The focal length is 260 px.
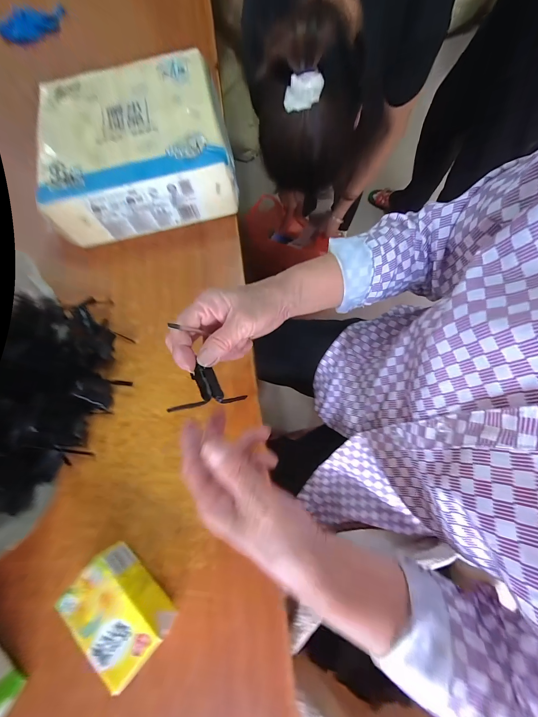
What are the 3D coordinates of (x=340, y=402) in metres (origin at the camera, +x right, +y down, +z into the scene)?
(0.123, 0.078, 0.437)

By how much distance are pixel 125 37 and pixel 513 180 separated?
1363 millimetres

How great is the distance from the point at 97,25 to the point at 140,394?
4.398ft

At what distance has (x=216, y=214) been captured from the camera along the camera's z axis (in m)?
0.450

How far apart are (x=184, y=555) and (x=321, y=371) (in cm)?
34.2

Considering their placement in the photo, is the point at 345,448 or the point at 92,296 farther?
the point at 92,296

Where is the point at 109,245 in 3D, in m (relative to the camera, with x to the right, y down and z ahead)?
(-0.275, -0.191, 0.453)

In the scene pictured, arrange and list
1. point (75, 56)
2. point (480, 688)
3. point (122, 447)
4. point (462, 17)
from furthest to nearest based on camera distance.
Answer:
1. point (462, 17)
2. point (75, 56)
3. point (122, 447)
4. point (480, 688)

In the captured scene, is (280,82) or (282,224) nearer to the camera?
(280,82)

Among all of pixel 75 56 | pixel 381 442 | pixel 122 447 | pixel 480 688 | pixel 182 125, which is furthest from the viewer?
pixel 75 56

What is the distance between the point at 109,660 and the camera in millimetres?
241

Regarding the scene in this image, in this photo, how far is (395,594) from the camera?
201mm

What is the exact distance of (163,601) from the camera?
0.281 m

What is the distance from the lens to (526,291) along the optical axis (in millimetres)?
171

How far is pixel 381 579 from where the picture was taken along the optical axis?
0.677 feet

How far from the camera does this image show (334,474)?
0.400m

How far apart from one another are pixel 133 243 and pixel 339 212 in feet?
1.774

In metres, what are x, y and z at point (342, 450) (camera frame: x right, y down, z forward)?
(0.108, 0.138, 0.369)

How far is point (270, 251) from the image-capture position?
786 millimetres

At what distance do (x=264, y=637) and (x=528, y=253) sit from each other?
1.721 ft

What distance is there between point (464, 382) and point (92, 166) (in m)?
0.549

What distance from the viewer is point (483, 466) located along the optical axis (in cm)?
17.3

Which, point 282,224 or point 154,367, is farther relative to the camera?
point 282,224
